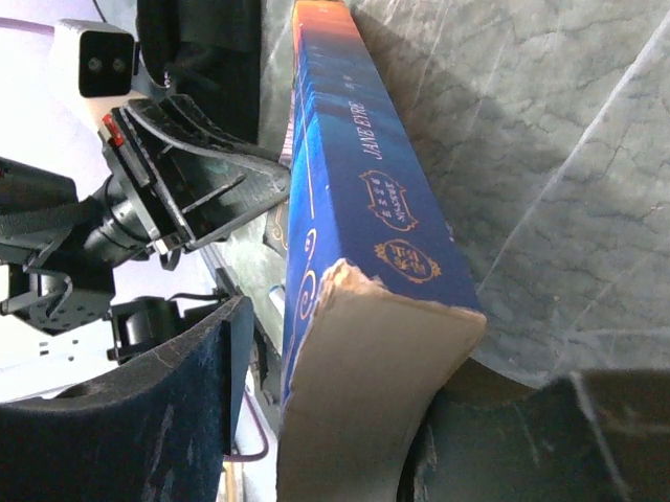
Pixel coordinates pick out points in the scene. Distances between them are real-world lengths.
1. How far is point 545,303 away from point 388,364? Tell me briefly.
Best guess: 10.0 cm.
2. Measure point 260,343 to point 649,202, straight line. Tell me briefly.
approx 43.6 cm
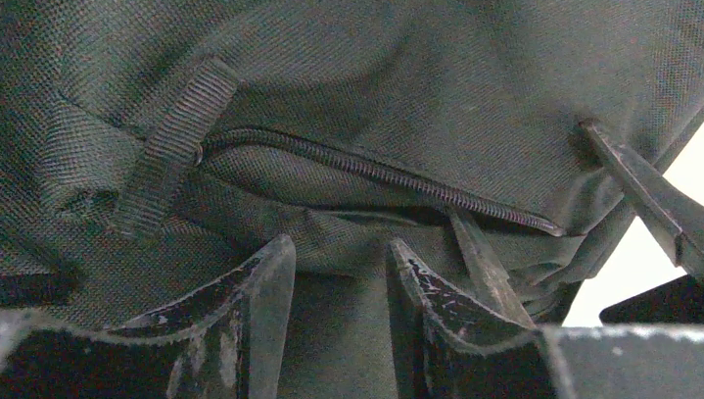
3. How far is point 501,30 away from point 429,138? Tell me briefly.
Best guess: 4.2 cm.
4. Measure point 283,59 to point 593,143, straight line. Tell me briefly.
approx 12.2 cm
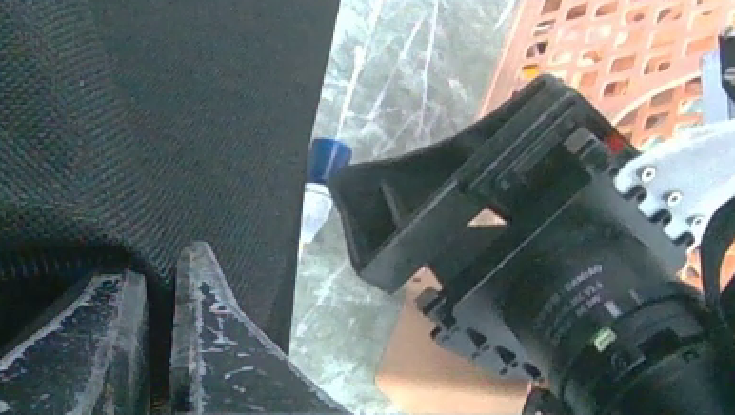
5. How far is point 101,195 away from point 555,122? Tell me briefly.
Best guess: 20.5 cm.
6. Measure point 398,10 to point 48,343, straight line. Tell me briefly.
approx 43.0 cm
